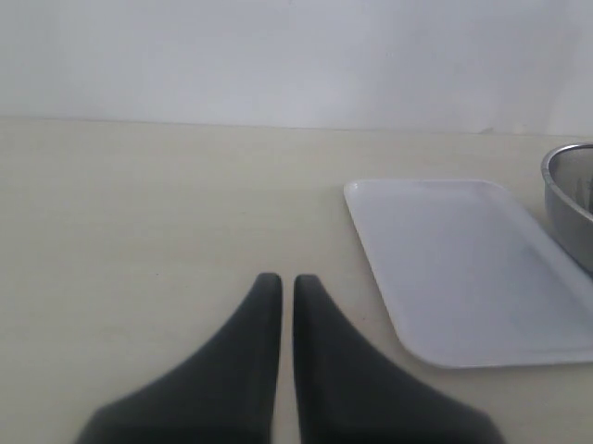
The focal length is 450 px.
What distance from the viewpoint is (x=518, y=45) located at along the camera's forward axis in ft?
2.07

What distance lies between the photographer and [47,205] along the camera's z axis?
45.9 cm

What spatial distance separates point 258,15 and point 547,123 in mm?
462

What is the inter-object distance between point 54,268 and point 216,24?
35.6 centimetres

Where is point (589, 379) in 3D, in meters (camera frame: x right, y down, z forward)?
(0.211, 0.128, 0.329)

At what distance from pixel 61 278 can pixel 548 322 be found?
39.8 cm

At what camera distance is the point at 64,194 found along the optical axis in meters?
0.48

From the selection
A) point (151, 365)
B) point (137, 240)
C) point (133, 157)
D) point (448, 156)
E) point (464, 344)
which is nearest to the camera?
point (151, 365)

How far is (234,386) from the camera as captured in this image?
64 millimetres

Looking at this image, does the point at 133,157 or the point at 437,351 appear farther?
the point at 133,157

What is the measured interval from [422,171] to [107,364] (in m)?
0.43

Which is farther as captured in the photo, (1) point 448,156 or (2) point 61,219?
(1) point 448,156

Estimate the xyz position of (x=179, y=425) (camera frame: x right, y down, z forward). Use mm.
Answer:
(-13, 25, 51)

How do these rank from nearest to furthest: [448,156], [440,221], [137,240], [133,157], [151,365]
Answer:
[151,365]
[137,240]
[440,221]
[133,157]
[448,156]

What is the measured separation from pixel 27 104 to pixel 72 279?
1.166 feet

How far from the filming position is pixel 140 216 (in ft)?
1.49

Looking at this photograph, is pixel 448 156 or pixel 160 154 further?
pixel 448 156

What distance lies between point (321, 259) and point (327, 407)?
364 millimetres

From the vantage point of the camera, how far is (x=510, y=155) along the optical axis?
25.28 inches

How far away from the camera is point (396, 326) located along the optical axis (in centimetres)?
35.8

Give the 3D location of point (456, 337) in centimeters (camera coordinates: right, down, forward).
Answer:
(12.4, 10.5, 35.4)

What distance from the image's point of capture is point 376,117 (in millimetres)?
679

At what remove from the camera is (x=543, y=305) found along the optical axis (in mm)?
390
